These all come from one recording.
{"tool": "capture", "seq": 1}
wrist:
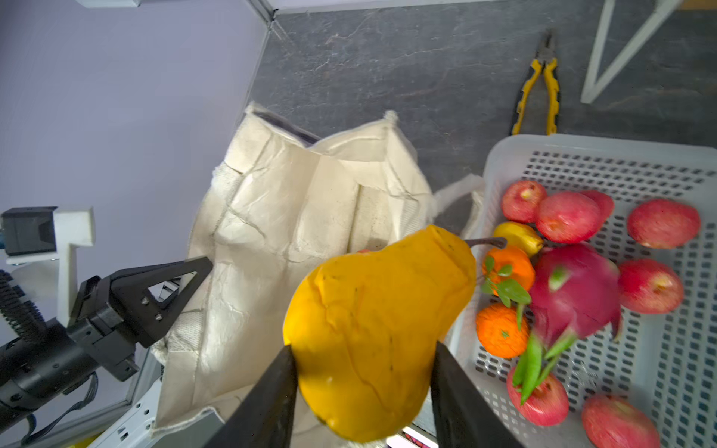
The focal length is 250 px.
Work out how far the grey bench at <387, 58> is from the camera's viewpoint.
52.9cm.
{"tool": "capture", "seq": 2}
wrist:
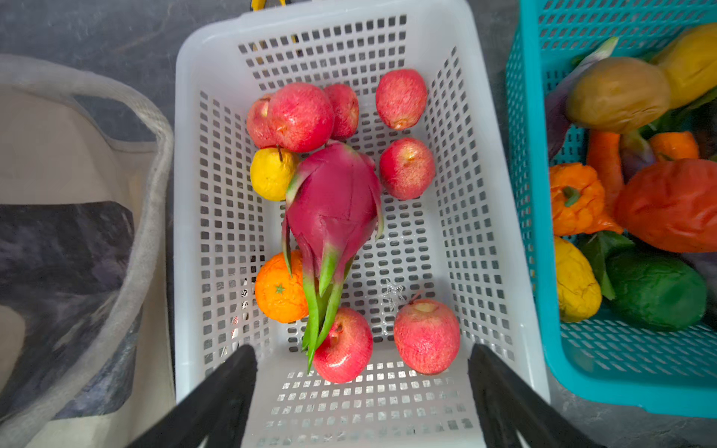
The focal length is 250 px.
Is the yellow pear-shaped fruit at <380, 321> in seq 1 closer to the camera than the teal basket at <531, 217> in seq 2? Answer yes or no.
Yes.
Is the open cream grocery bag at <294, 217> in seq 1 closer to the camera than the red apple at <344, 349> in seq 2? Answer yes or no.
No.
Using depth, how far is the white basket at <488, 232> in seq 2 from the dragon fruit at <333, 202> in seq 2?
12.8cm.
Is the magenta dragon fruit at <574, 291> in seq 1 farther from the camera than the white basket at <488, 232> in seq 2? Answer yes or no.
Yes.
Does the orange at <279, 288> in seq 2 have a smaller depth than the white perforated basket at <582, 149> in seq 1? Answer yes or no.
Yes.
